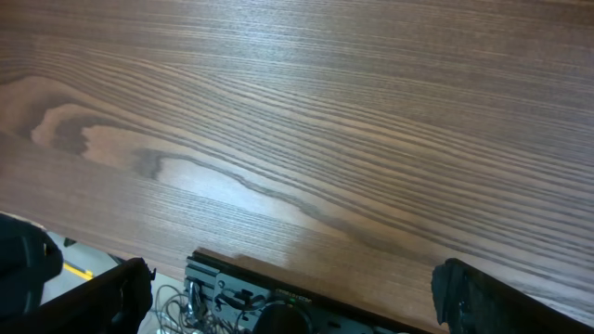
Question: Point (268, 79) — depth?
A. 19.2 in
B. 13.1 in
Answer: B. 13.1 in

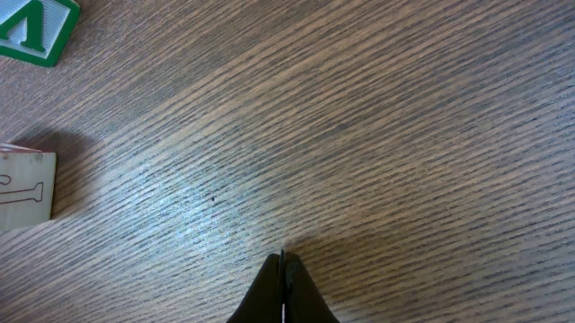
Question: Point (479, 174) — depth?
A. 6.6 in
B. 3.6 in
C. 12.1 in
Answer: B. 3.6 in

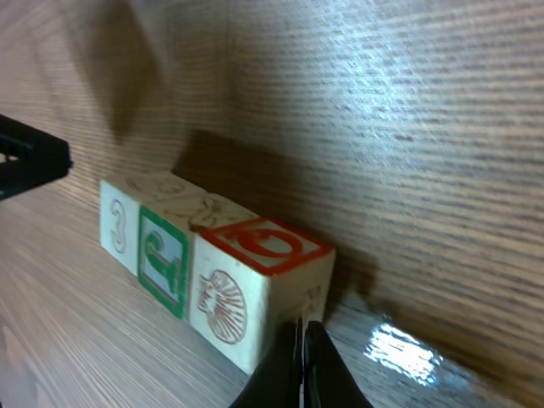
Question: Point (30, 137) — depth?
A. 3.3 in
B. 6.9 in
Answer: B. 6.9 in

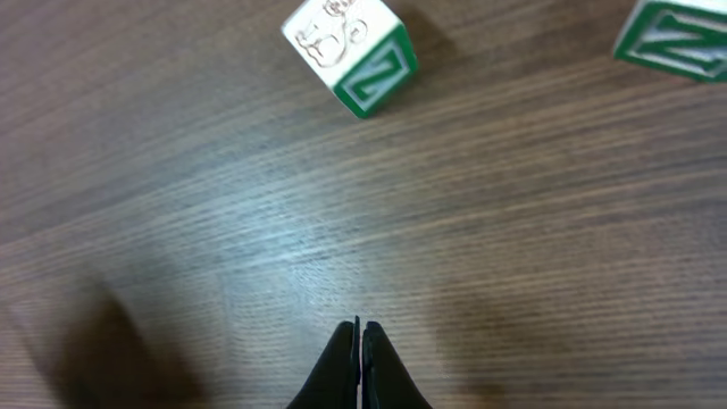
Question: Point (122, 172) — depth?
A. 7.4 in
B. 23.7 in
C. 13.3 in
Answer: A. 7.4 in

